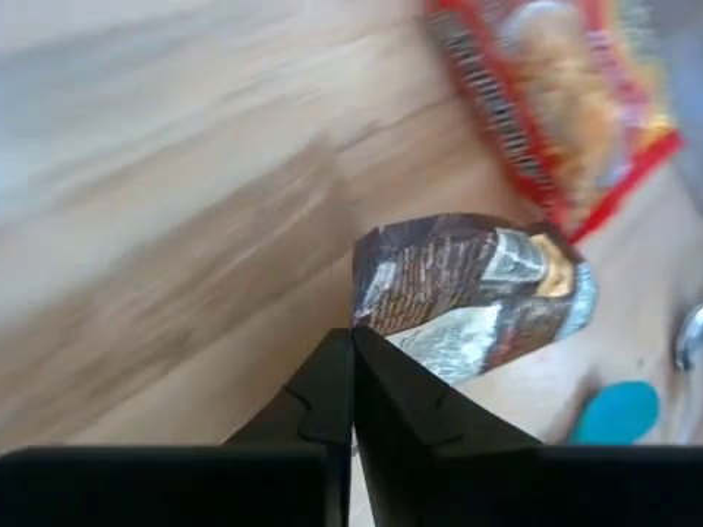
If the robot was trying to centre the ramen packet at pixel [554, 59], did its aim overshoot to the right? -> no
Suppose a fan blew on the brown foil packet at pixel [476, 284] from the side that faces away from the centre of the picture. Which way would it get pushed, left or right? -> left
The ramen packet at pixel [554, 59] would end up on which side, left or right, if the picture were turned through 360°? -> right
